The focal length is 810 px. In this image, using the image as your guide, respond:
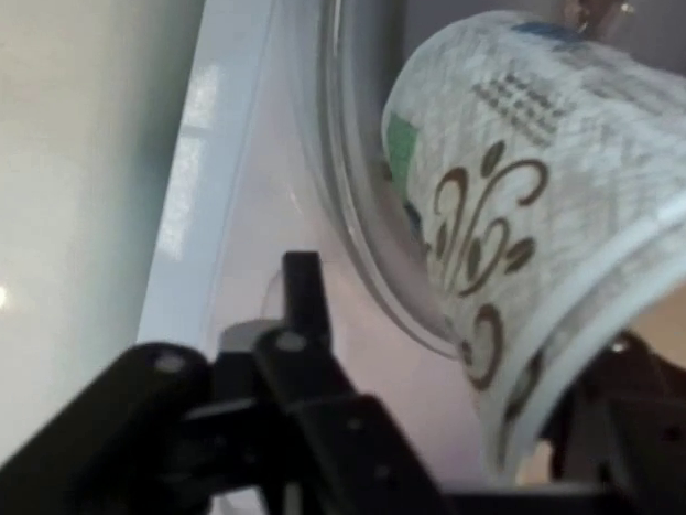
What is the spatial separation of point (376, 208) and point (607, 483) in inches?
6.29

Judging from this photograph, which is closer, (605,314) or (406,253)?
(605,314)

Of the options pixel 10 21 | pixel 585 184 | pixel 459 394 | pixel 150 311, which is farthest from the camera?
pixel 459 394

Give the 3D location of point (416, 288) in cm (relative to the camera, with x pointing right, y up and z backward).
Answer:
(2.5, -1.0, -28.3)

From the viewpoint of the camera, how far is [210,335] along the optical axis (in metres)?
0.24

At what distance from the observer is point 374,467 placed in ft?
0.30

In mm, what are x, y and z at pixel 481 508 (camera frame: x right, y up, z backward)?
(15, -28, -96)

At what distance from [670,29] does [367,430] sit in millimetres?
280

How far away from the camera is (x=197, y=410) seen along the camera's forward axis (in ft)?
0.38

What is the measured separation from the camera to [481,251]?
6.12 inches

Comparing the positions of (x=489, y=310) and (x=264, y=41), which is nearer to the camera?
(x=489, y=310)

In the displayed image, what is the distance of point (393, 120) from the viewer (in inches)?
8.90

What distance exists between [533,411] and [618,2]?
0.21 m

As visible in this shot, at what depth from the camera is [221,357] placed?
130 millimetres

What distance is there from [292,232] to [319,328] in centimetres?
11.2

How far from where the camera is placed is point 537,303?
0.476 feet

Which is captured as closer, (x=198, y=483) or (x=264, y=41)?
(x=198, y=483)

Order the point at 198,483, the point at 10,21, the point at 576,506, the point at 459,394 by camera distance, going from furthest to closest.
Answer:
the point at 459,394 > the point at 10,21 > the point at 198,483 > the point at 576,506

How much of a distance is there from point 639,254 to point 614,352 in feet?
0.05

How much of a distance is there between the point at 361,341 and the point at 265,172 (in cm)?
8.1

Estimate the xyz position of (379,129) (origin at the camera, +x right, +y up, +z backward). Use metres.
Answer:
(0.011, 0.039, -0.245)

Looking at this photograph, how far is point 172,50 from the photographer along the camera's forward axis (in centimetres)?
24.8

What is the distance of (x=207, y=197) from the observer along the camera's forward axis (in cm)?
23.5
